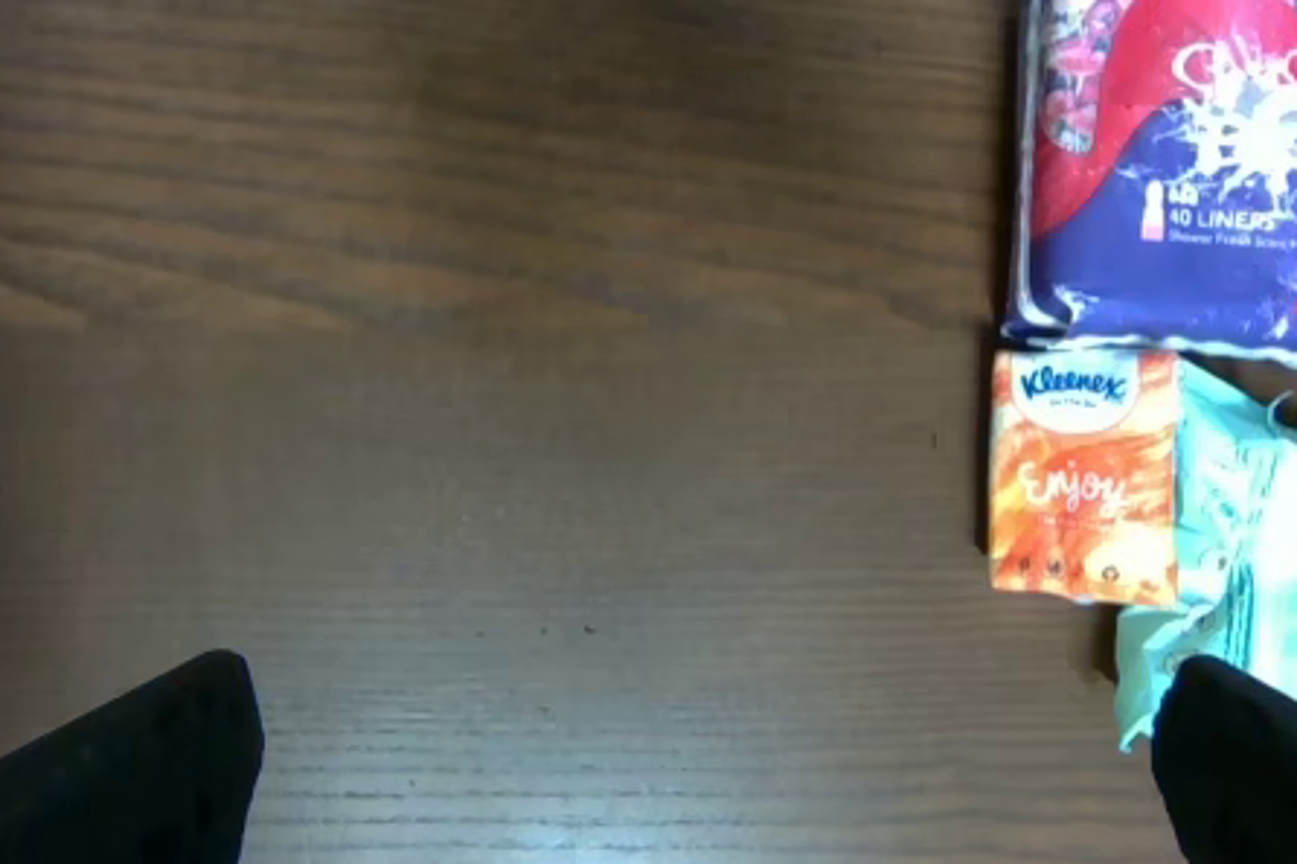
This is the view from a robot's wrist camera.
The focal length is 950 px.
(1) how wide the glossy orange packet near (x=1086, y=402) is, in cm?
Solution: ~5.1 cm
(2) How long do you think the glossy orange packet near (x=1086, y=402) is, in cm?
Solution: ~7.4 cm
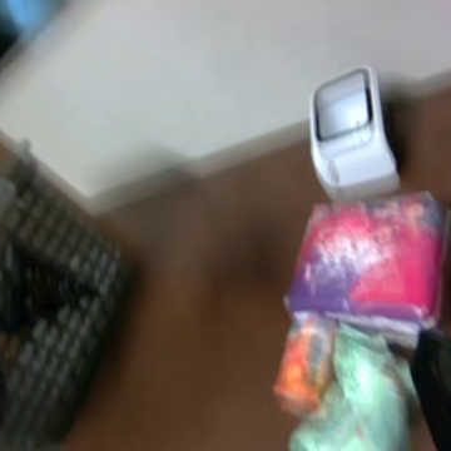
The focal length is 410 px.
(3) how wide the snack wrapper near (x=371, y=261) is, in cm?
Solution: ~12.8 cm
